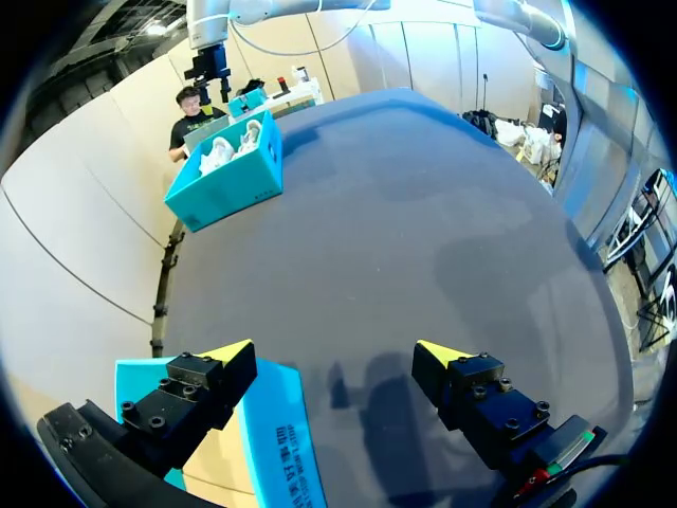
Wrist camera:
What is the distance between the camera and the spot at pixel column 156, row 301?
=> 56.8 in.
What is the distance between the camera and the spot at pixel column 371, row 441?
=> 8.5 in.
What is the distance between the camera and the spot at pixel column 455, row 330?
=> 10.7 in.
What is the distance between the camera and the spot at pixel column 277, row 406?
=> 7.9 in.
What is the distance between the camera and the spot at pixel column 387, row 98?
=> 30.7 in.
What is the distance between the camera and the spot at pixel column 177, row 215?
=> 19.3 in.
